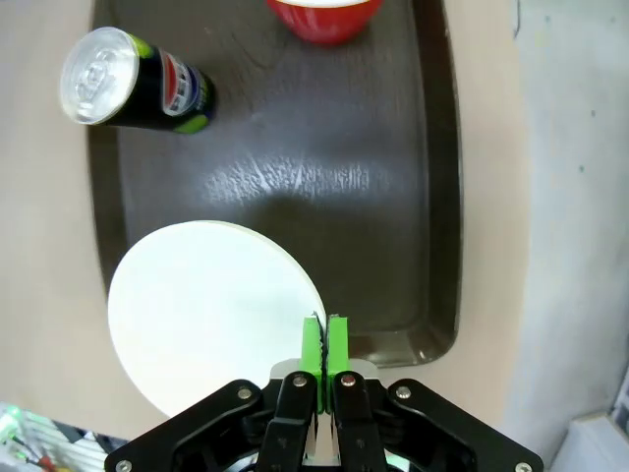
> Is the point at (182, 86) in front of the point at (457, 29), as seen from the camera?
Yes
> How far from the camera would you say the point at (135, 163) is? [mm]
268 millimetres
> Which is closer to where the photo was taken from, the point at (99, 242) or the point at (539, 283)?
The point at (99, 242)
